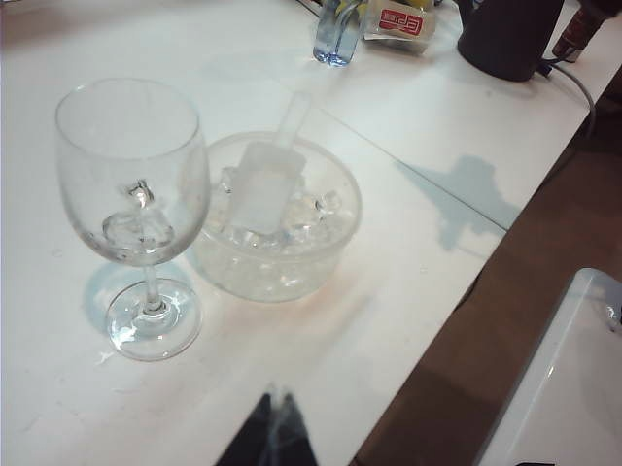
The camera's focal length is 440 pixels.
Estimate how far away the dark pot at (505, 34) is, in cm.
73.3
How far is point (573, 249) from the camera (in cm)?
159.4
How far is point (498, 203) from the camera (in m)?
0.55
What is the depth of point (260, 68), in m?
0.63
